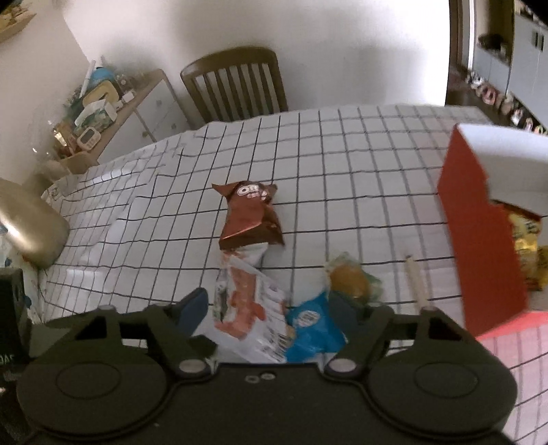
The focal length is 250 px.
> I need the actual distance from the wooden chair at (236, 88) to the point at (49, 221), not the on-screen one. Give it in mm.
887
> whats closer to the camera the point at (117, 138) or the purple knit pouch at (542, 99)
purple knit pouch not found
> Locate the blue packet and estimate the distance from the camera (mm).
(311, 325), 212 mm
